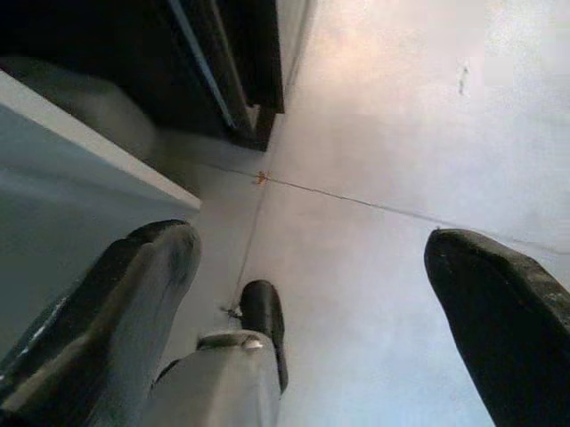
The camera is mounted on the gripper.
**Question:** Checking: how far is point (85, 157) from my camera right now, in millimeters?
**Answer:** Point (85, 157) sits about 344 millimeters away.

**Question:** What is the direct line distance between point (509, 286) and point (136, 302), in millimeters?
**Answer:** Around 71 millimeters, point to point.

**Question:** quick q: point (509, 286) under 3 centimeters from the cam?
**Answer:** no

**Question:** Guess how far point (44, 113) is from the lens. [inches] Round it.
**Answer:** 10 inches, roughly.

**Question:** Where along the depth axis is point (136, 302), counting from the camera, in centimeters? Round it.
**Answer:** I'd estimate 7 centimeters.

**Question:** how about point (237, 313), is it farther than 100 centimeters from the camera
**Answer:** no

